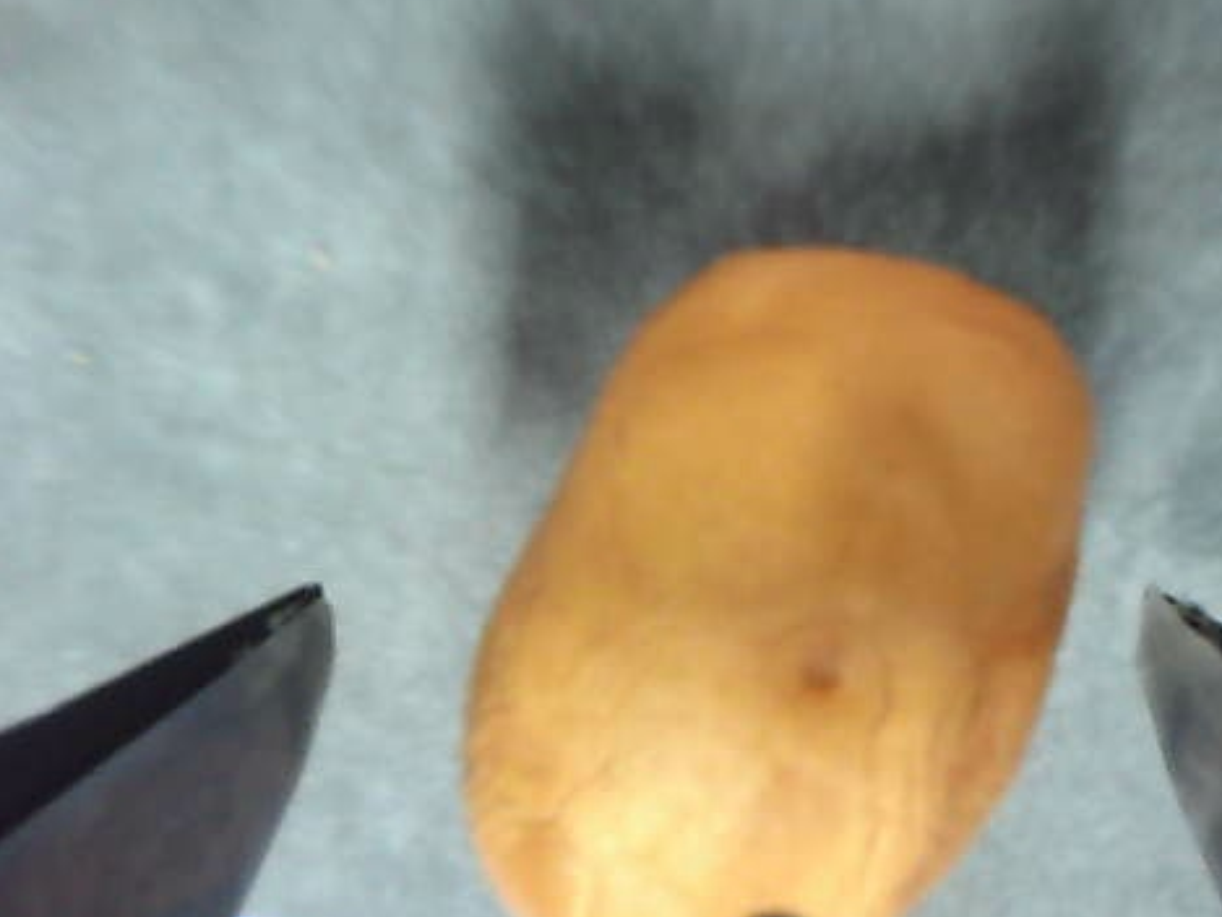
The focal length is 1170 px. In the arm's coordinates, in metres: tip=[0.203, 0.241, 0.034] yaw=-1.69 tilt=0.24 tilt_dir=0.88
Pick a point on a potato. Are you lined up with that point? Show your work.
Potato: pixel (767, 663)
Where the gripper would land: (759, 618)
Offset right in the picture ≈ 0.008 m
Offset up in the picture ≈ 0.011 m (as if seen from straight overhead; perspective puts the point's pixel below the landing spot)
Picture right, in the arm's axes = (cos(yaw), sin(yaw)) = (cos(-1.69), sin(-1.69)) = (-0.119, -0.993)
Picture up, in the arm's axes = (-sin(yaw), cos(yaw)) = (0.993, -0.119)
Move = offset right × picture right + offset up × picture up = 0.008 × (-0.119, -0.993) + 0.011 × (0.993, -0.119) = (0.010, -0.009) m
New position = tip + move = (0.203, 0.241) + (0.010, -0.009) = (0.213, 0.232) m
Length of the move = √(0.010² + (-0.009)²) = 0.013 m
Lined up (within 0.02 m)? 0.013 < 0.02, so yes
